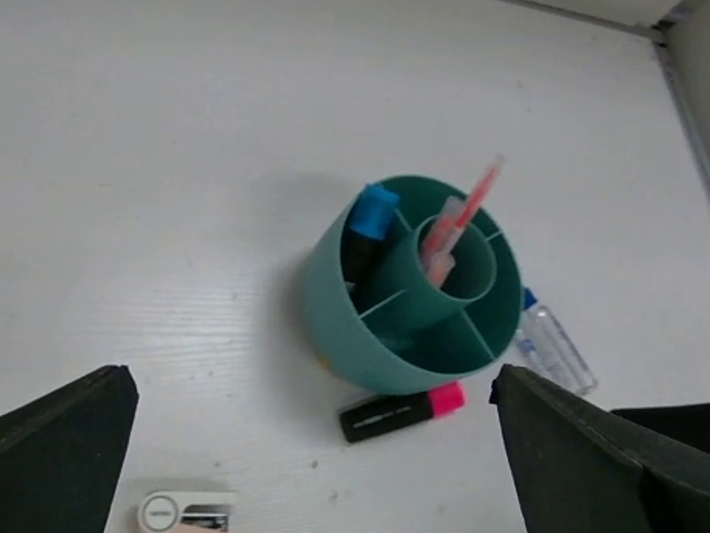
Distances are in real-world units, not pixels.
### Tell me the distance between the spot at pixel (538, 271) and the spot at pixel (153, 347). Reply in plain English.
The segment joining the spot at pixel (538, 271) and the spot at pixel (153, 347) has a length of 36.8 centimeters.

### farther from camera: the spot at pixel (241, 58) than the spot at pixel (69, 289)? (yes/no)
Yes.

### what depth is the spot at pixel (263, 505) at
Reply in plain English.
The range from the camera to the spot at pixel (263, 505) is 39.8 centimeters.

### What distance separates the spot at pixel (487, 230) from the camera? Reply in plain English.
The depth of the spot at pixel (487, 230) is 46.5 centimeters.

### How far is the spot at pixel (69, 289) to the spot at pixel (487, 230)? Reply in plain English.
The spot at pixel (487, 230) lies at a distance from the spot at pixel (69, 289) of about 30.1 centimeters.

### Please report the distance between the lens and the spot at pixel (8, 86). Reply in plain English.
In this image, the depth of the spot at pixel (8, 86) is roughly 43.7 centimeters.

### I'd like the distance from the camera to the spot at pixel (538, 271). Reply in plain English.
The camera is separated from the spot at pixel (538, 271) by 59.3 centimeters.

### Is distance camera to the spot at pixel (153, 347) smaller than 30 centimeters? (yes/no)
No.

